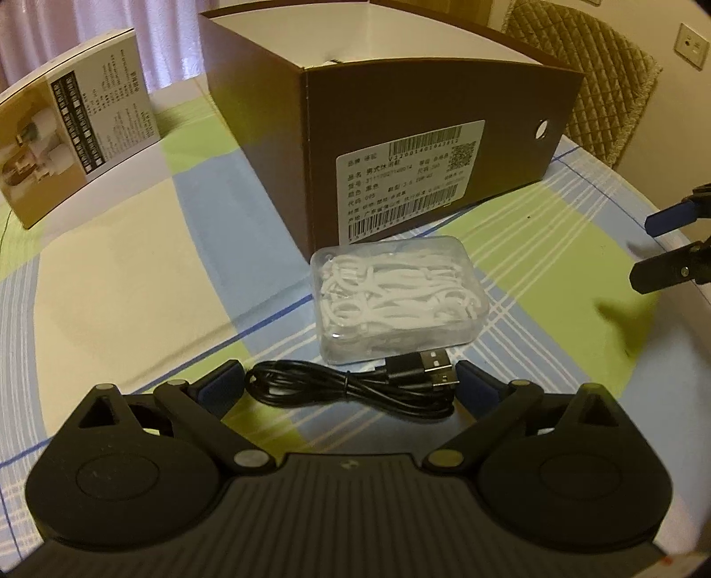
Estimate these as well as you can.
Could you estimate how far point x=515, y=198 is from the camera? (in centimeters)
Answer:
Roughly 25.3 cm.
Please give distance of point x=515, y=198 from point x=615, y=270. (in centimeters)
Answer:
Looks like 11.0 cm.
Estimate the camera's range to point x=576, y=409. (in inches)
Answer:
About 2.7 in.
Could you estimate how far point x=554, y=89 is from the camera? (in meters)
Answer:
About 0.177 m from the camera.
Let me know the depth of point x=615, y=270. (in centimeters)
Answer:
Depth: 21.1 cm.
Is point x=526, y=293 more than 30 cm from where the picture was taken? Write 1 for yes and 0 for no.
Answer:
0
